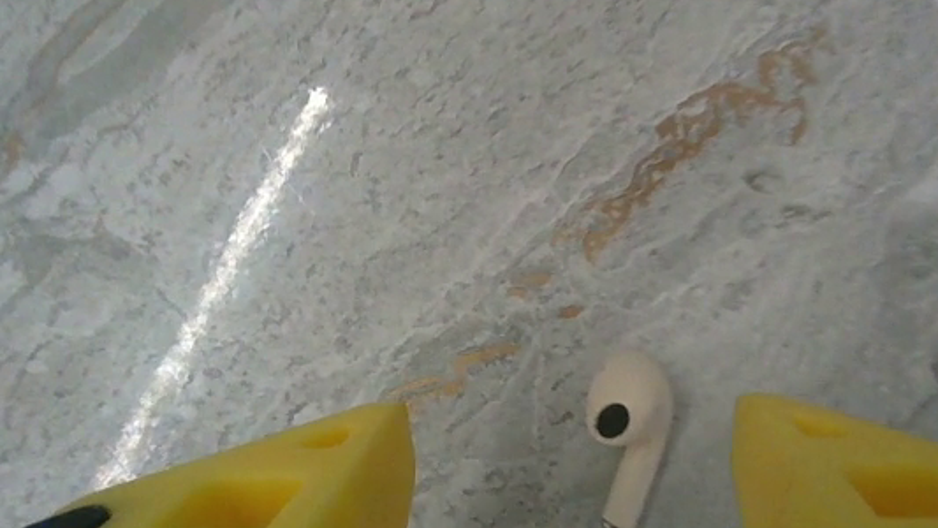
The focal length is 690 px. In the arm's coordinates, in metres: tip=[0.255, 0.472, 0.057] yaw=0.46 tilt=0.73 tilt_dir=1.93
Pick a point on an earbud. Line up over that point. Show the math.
Earbud: at (630, 395)
Spot straight below the gripper: (556, 411)
Gap right in the image ≈ 0.011 m
Gap up in the image ≈ 0.004 m
Image right, in the arm's axes = (cos(yaw), sin(yaw)) = (cos(0.46), sin(0.46)) = (0.896, 0.444)
Image up, in the arm's axes = (-sin(yaw), cos(yaw)) = (-0.444, 0.896)
Move = gap right · image right + gap up · image up = 0.011 · (0.896, 0.444) + 0.004 · (-0.444, 0.896) = (0.008, 0.008) m
Goal = tip + move = (0.255, 0.472) + (0.008, 0.008) = (0.263, 0.480) m
Distance to move = √(0.008² + 0.008²) = 0.011 m
Lined up before moving (within 0.02 m)? 0.011 < 0.02, so yes
